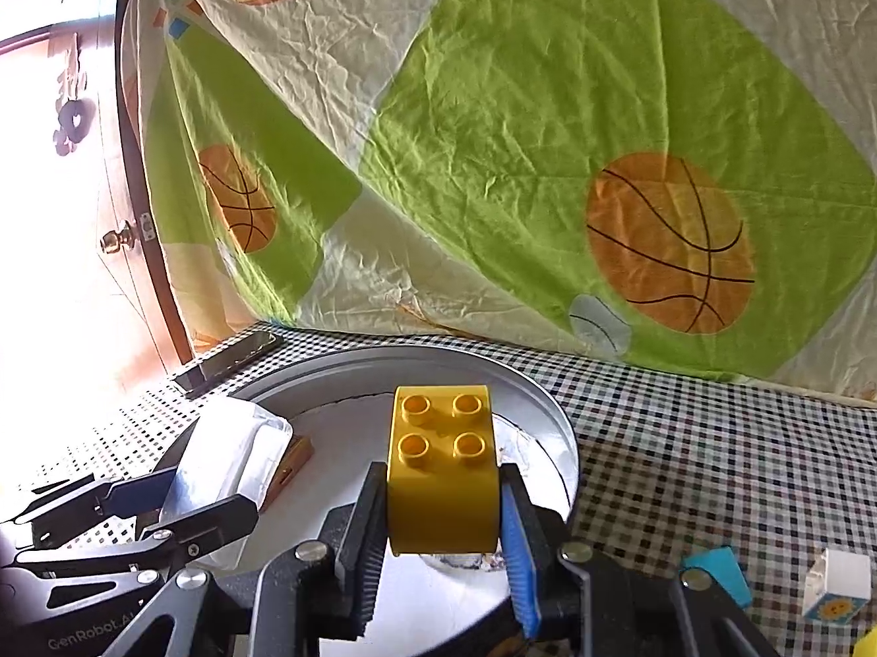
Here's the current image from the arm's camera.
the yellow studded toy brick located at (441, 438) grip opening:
3.1 centimetres
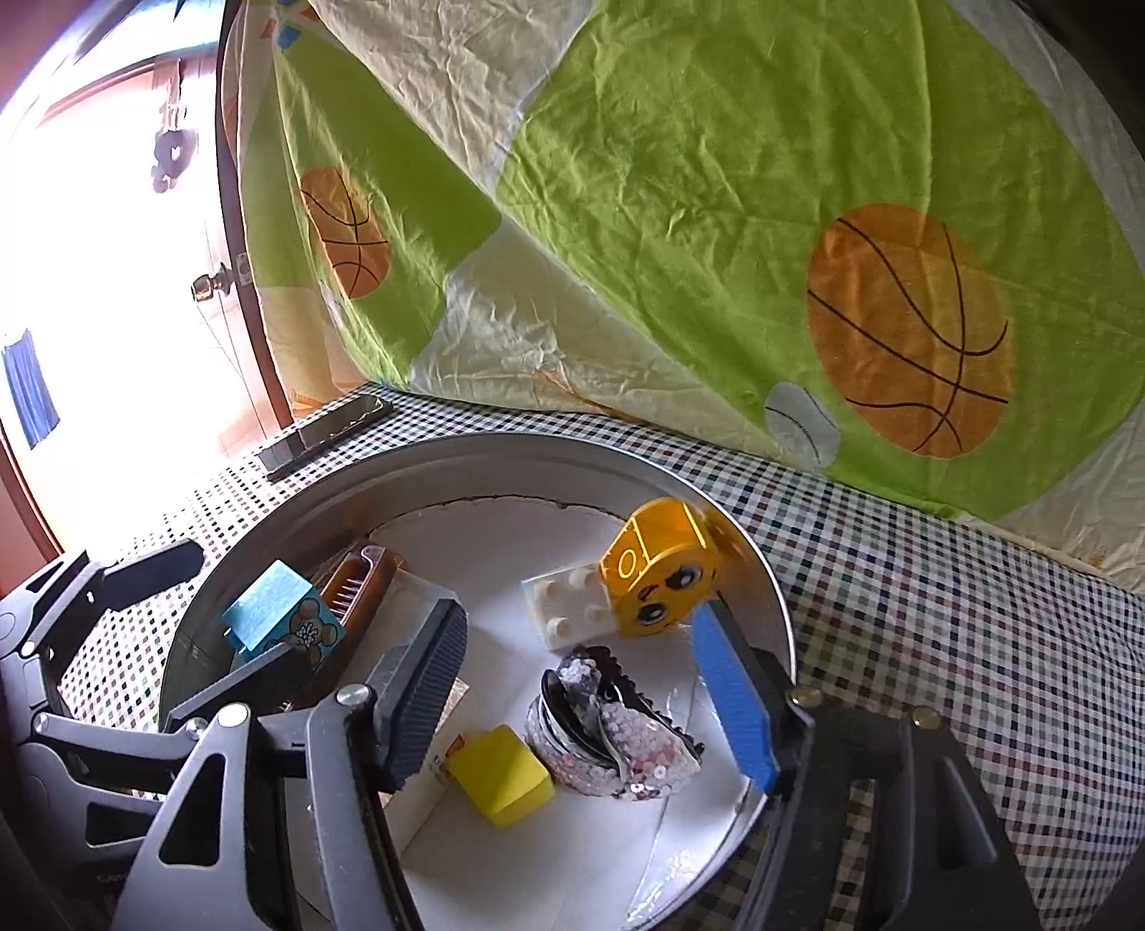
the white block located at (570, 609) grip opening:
3.3 centimetres
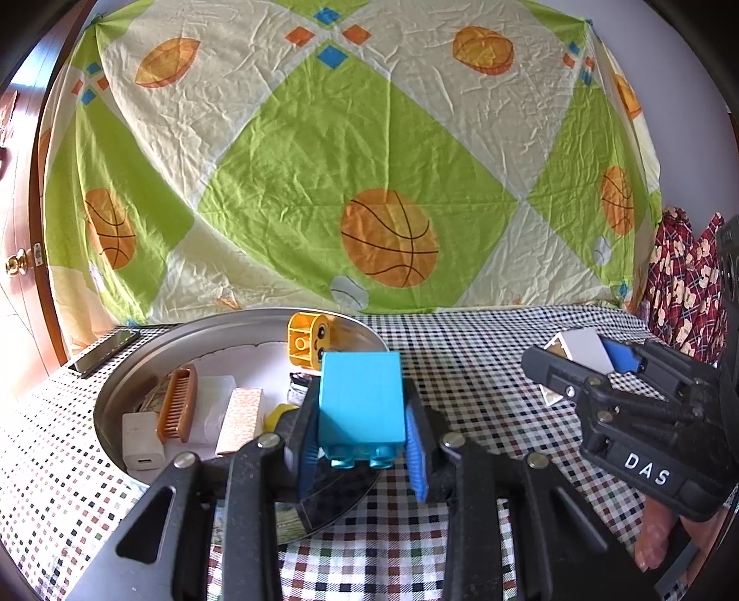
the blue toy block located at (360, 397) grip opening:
3.1 centimetres
